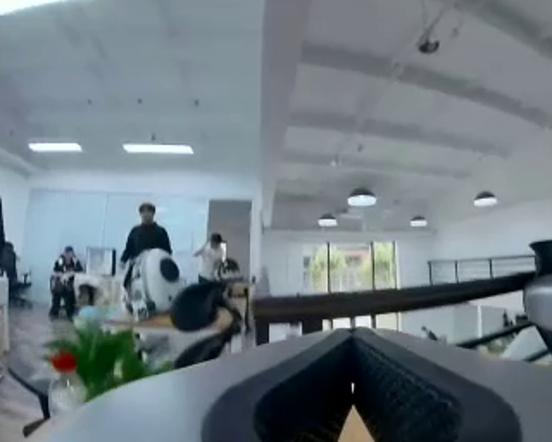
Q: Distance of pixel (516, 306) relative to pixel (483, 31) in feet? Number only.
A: 21.7
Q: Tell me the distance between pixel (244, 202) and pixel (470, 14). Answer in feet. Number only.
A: 16.6
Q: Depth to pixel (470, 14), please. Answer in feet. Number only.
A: 5.6
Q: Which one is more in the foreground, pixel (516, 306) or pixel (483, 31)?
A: pixel (483, 31)
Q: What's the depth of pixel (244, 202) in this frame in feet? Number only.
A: 18.8
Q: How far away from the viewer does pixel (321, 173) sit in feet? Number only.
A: 21.7
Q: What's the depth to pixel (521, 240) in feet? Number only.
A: 14.4
